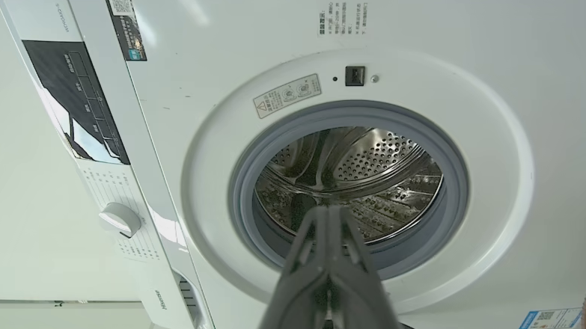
How far off is the surface at [477, 13] from whoever took this picture, in centimetres? Return JSON.
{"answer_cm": 35.7}
Please tell me the depth of the surface at [557, 237] as seen from the camera. [centimetres] Return JSON.
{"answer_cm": 51.4}
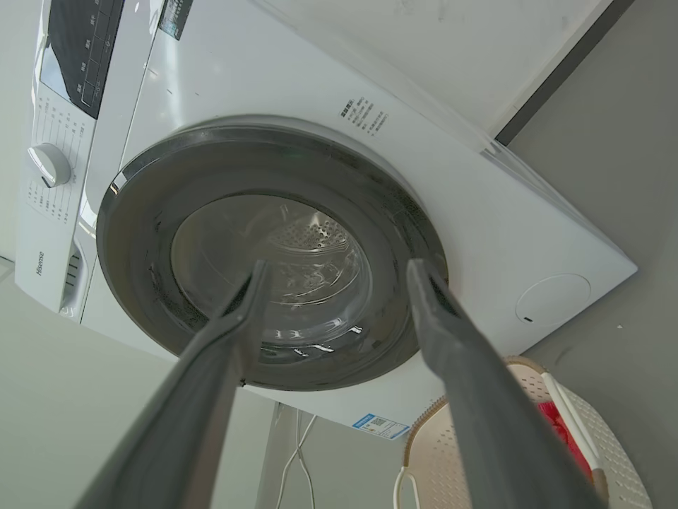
How far off is the surface at [238, 192] from whoever took this picture, in centimetres? Return JSON.
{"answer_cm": 41.9}
Please tell me the depth of the surface at [561, 53] as seen from the camera. [centimetres] Return JSON.
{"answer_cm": 83.8}
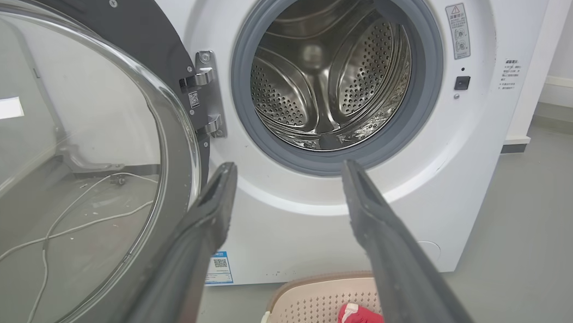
How far off is the door at [156, 46] from whoever took this picture, in centimetres? Return JSON.
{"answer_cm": 30.5}
Please tell me the depth of the surface at [104, 35] as seen from the camera. [centimetres] Return JSON.
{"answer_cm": 25.4}
